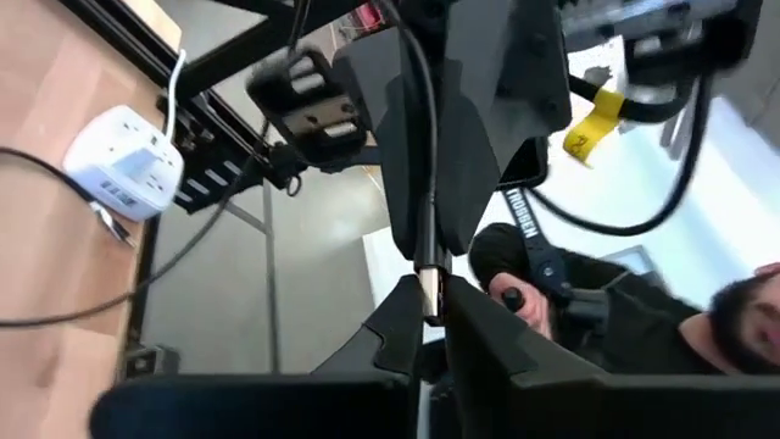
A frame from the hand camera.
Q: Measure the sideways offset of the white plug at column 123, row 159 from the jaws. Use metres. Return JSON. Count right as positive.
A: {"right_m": -0.296}
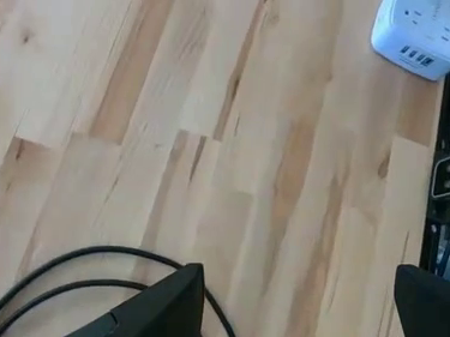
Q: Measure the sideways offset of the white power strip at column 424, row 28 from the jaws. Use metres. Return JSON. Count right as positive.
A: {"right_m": 0.159}
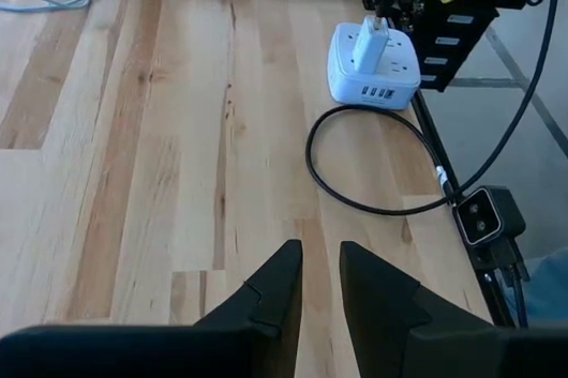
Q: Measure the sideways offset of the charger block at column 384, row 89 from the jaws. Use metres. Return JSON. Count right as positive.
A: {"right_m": 0.096}
